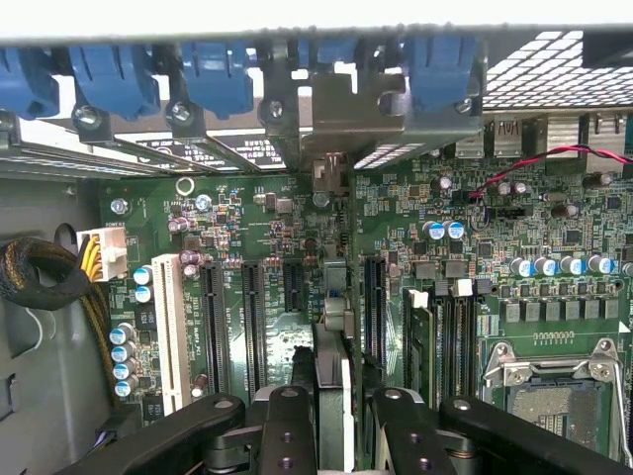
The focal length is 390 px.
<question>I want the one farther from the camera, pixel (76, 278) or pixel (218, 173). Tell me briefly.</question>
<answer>Pixel (218, 173) is farther.</answer>
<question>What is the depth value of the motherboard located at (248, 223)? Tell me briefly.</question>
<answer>Around 195 mm.</answer>
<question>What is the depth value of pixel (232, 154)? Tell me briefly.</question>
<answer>Maybe 125 mm.</answer>
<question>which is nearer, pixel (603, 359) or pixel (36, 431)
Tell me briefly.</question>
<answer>I'd say pixel (36, 431).</answer>
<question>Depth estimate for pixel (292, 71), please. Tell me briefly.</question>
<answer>It's 82 mm away.</answer>
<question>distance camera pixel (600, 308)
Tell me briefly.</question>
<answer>Roughly 202 mm.</answer>
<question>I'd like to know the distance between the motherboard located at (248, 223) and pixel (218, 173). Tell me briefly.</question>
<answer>My estimate is 28 mm.</answer>
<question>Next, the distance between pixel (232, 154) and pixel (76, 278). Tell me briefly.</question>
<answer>approx 87 mm</answer>
